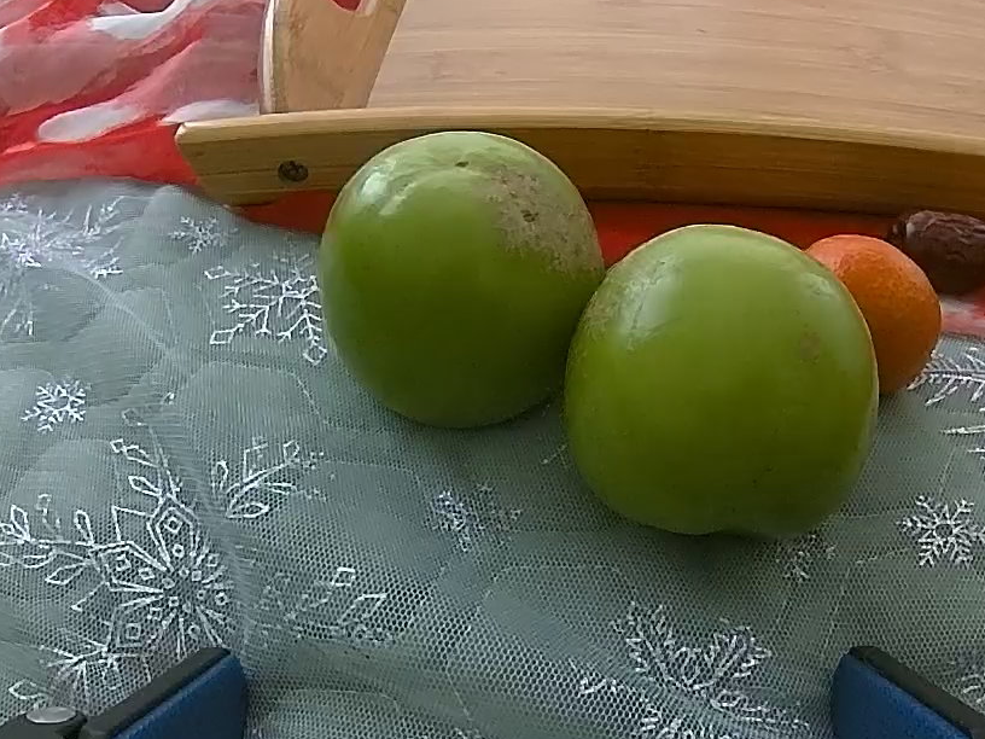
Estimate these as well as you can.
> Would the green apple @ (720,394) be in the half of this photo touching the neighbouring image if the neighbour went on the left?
no
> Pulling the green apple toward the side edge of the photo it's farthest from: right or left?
left
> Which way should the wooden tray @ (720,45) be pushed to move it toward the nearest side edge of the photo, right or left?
right
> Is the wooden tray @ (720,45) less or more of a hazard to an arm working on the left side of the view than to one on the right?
less
